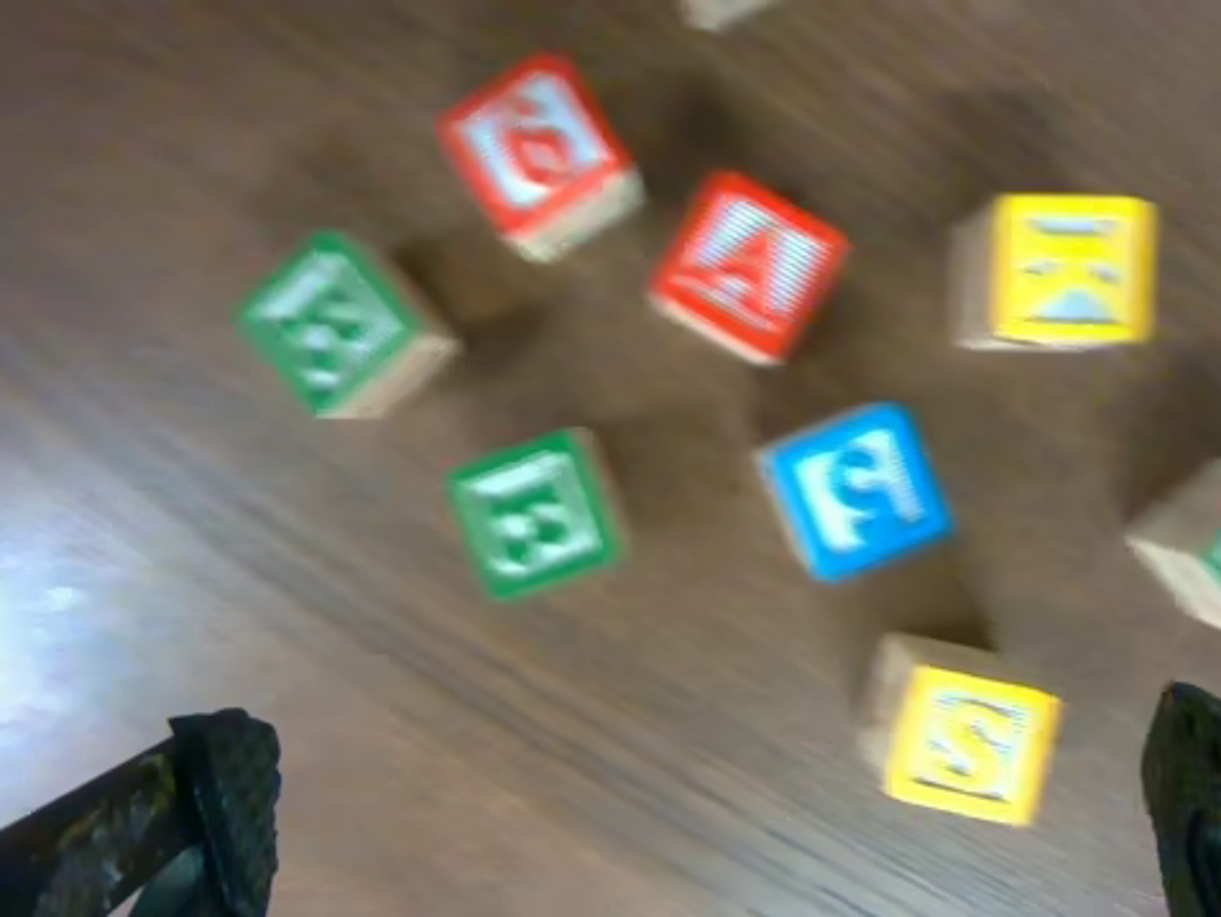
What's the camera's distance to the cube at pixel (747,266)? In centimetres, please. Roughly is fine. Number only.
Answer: 18
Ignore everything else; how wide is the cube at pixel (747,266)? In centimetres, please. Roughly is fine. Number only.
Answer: 3
